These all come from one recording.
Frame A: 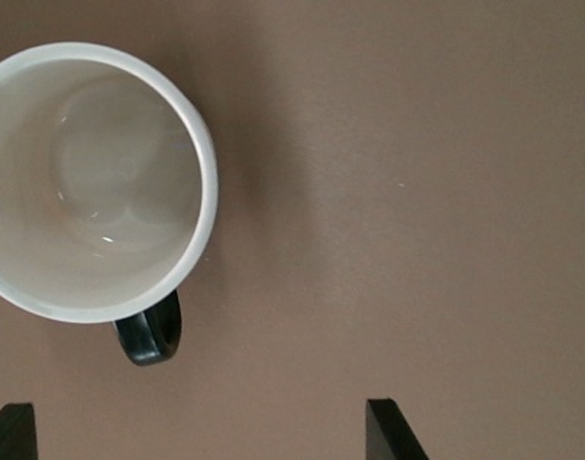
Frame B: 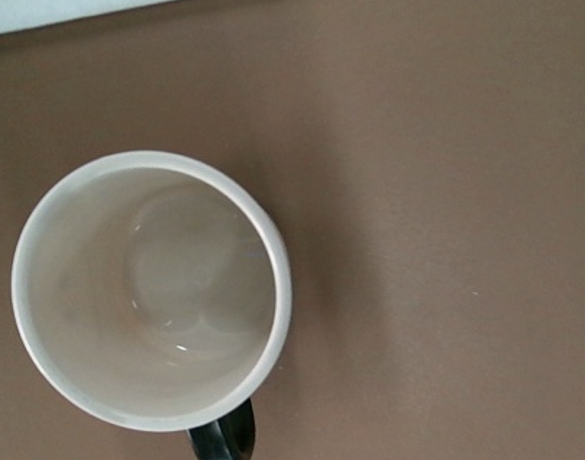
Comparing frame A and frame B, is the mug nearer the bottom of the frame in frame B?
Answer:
Yes.
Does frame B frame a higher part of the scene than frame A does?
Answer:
Yes.
